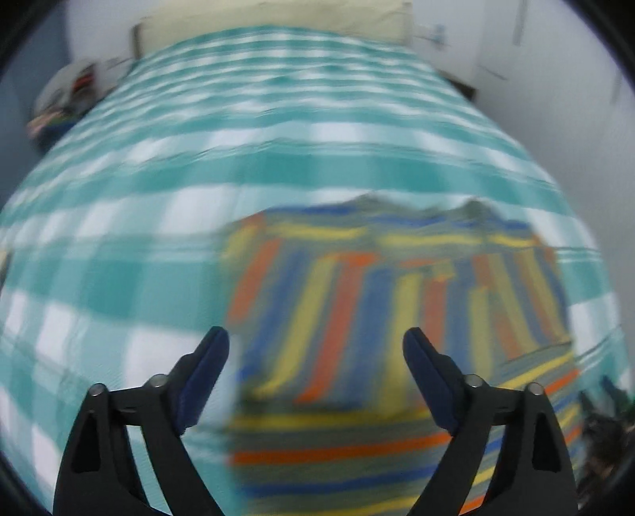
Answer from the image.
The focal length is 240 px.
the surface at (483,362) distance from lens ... 142 mm
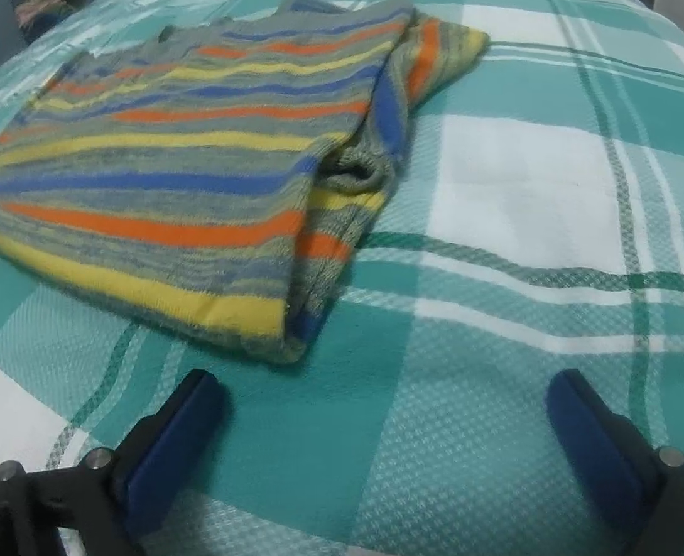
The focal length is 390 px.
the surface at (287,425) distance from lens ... 98 mm
